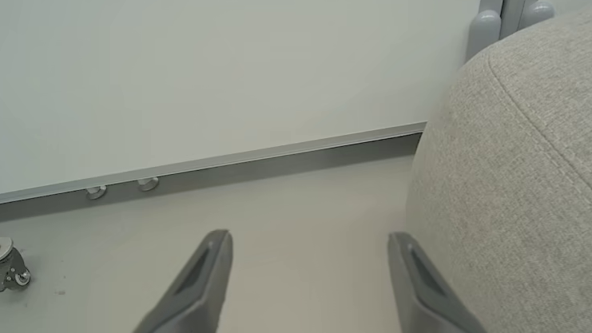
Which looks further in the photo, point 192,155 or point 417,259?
point 192,155

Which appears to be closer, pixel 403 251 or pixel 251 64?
pixel 403 251

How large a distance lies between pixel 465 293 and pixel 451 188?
0.220ft

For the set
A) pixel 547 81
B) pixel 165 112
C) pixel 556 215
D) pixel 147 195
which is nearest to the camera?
pixel 556 215

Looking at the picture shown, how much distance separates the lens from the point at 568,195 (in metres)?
0.177

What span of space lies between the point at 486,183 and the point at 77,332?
0.553m

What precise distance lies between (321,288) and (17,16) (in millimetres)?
502

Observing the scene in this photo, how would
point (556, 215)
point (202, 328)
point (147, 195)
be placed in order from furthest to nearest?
point (147, 195) → point (556, 215) → point (202, 328)

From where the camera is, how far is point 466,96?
26.9 centimetres

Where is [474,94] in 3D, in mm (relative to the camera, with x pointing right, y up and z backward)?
(116, 46, -260)

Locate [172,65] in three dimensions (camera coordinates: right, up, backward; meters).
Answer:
(-0.162, 0.132, -0.532)

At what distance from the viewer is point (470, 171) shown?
0.239 m

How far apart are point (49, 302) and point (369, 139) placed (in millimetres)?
548

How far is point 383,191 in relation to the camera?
62.4 centimetres

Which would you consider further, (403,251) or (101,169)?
(101,169)

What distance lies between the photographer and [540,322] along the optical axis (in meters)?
0.169

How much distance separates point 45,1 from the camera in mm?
469

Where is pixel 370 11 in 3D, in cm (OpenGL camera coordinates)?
(9.2, 18.9, -50.6)

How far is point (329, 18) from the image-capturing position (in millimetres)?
508

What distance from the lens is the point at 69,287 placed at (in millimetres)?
579

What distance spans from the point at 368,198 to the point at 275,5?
30.8 cm

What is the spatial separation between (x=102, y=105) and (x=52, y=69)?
0.074 m

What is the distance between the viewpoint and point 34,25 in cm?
48.5
